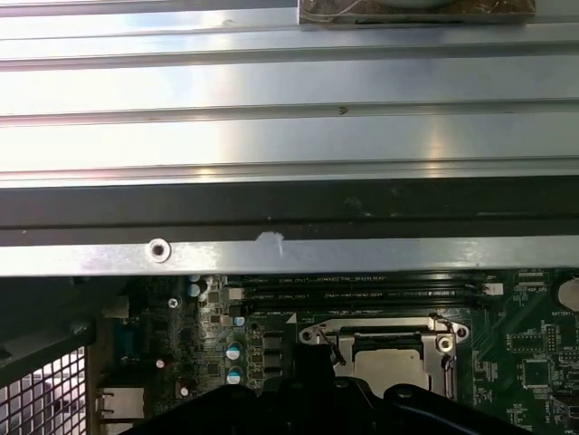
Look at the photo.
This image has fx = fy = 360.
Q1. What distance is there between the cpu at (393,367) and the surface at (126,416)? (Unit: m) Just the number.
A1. 0.151

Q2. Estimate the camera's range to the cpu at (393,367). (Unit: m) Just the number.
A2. 0.210

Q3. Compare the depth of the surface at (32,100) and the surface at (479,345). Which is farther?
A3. surface at (32,100)

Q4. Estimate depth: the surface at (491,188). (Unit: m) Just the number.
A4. 0.071

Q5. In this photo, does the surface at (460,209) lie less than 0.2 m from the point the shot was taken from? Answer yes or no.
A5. yes

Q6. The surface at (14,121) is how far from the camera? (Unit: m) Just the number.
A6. 0.250

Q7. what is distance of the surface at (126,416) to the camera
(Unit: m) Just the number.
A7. 0.192

